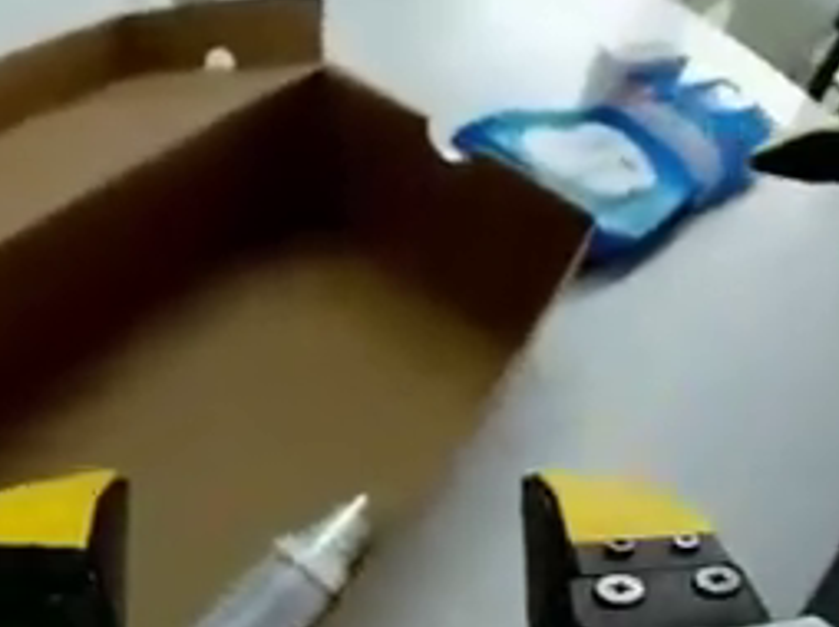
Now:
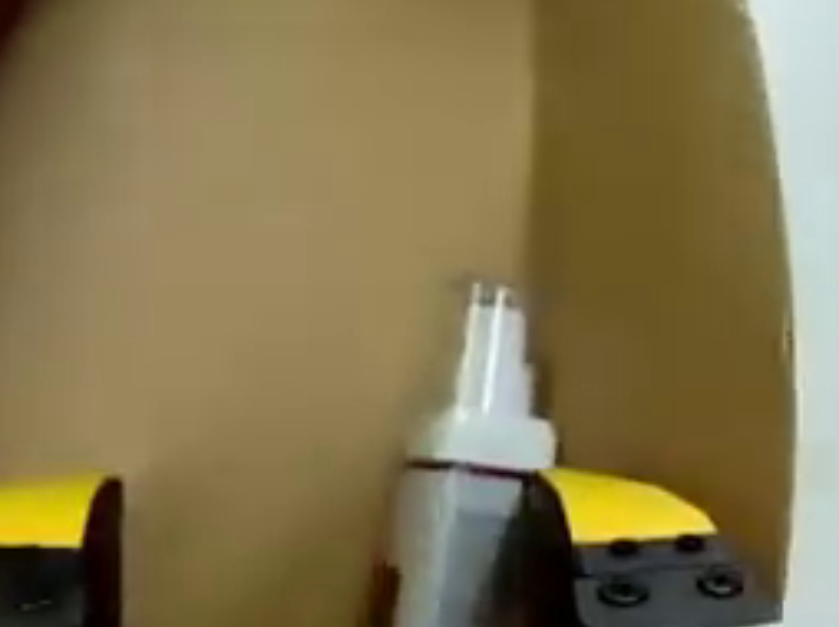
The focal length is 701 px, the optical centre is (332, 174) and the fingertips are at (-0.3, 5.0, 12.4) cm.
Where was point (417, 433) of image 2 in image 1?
[286, 550]
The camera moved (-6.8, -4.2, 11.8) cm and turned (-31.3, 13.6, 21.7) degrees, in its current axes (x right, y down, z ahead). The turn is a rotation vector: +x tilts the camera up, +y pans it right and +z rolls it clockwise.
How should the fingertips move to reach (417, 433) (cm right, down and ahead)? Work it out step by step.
Match in image 1: (286, 550)
Lens distortion: too large to triangulate
Depth by eye ~ 13.4 cm
Right of the camera ~ 1.7 cm
Down from the camera ~ 5.2 cm
From the fingertips = (right, down, depth) - fingertips = (1.7, 5.2, 13.4) - (-0.3, 5.0, 12.4) = (2.0, 0.2, 1.0) cm
Between the fingers? maybe
